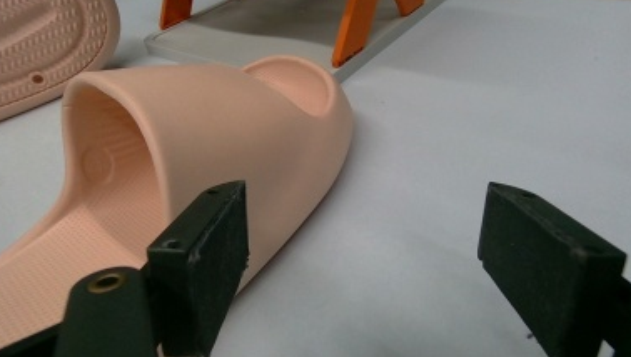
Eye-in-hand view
Query: From the viewpoint of this shot, is the strap arch seen at (x=216, y=109) under 30 cm away?
Result: Yes.
Query: Please tell me the depth of the spot at (x=509, y=95) as seen from the camera. No need to be exact.
Result: 24 cm.
Query: How far from the spot at (x=90, y=30) is the strap arch seen at (x=216, y=109)? No need to be exact.
Result: 25 cm.
Query: Which is closer to the camera if you compare the spot at (x=226, y=160) and the spot at (x=394, y=139)?
Result: The spot at (x=226, y=160).
Query: Which would the camera see as farther away: the spot at (x=374, y=142) or the spot at (x=509, y=211)?
Result: The spot at (x=374, y=142).
Query: Tell me how far into the scene the spot at (x=90, y=30) sits, measured from the camera. No need to be exact.
Result: 31 cm.
